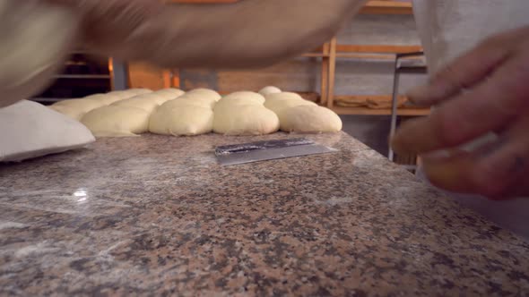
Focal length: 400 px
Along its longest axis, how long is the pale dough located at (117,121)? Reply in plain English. The span of the pale dough located at (117,121) along its longest direction is 4.8 inches.
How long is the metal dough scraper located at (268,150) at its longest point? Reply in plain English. Along its longest axis, the metal dough scraper located at (268,150) measures 6.9 inches.
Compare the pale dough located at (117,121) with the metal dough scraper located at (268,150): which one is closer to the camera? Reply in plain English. Of the pale dough located at (117,121) and the metal dough scraper located at (268,150), the shallower in depth is the metal dough scraper.
